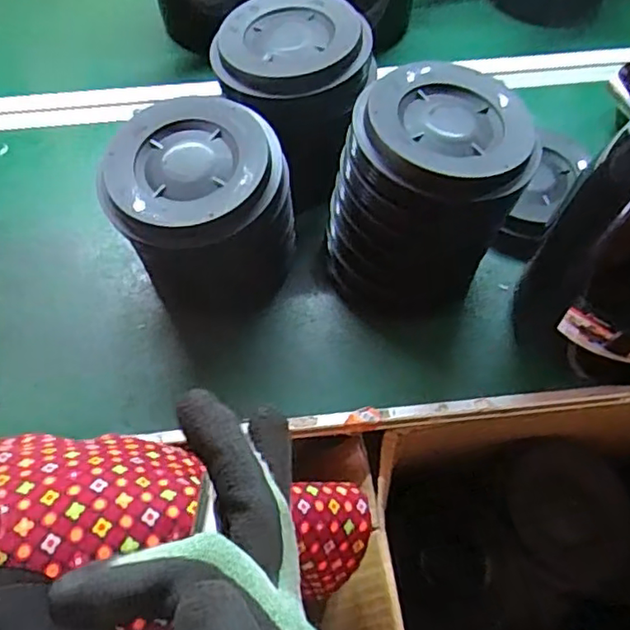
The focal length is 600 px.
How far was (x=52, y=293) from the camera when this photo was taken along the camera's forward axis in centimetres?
49.0

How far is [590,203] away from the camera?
1.244ft

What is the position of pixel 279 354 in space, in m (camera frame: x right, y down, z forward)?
(-0.027, 0.031, 0.464)

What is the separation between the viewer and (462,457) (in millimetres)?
543

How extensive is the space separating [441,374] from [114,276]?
10.83 inches

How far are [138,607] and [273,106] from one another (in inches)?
14.03

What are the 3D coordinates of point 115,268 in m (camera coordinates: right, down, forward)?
(-0.166, -0.039, 0.501)

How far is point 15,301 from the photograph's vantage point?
0.49 meters

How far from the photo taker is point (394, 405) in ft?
1.44

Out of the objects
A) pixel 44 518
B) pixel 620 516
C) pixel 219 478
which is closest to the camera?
pixel 219 478

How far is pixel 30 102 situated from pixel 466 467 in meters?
0.55

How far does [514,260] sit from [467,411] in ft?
0.47

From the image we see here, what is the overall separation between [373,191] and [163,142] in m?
0.15

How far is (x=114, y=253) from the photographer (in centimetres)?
50.7

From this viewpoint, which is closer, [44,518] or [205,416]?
[205,416]

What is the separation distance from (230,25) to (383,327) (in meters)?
0.26

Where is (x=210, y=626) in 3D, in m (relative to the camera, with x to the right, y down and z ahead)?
(-0.028, 0.084, 0.163)

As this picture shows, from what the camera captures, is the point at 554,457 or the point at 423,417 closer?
the point at 423,417

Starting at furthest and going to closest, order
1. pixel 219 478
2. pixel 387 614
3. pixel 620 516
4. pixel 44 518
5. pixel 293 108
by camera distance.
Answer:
pixel 620 516, pixel 293 108, pixel 387 614, pixel 44 518, pixel 219 478

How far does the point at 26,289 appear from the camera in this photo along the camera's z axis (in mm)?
491

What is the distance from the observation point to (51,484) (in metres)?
0.29

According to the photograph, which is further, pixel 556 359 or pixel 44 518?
pixel 556 359

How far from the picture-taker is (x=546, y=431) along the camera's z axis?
0.53m
